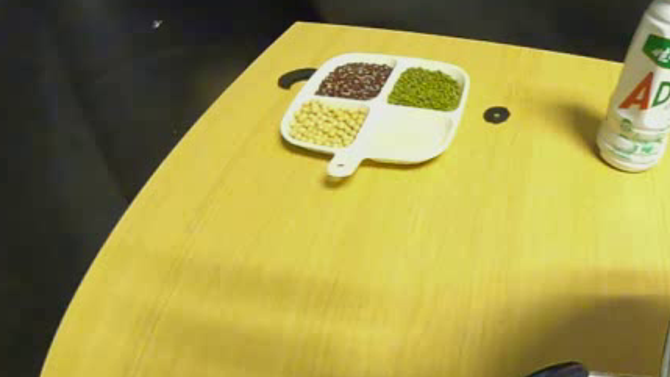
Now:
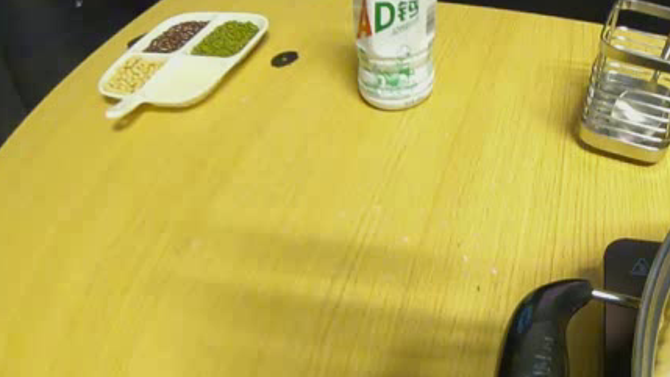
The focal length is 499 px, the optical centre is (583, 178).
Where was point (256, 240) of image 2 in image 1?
[587, 301]
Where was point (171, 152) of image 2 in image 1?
[426, 216]
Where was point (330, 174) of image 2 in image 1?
[620, 234]
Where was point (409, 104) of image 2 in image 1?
[649, 167]
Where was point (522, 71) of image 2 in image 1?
out of view
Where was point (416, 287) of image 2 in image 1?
out of view
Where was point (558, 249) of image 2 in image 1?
out of view
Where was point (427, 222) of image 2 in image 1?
out of view
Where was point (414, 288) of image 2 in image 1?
out of view
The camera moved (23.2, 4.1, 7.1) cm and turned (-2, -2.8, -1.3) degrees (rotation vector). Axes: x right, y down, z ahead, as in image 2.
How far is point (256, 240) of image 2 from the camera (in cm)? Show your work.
Match in image 1: (587, 301)
Lens distortion: too large to triangulate
Estimated depth ~ 27.5 cm
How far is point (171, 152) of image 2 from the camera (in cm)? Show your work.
Match in image 1: (426, 216)
Lens distortion: too large to triangulate
Estimated depth ~ 30.3 cm
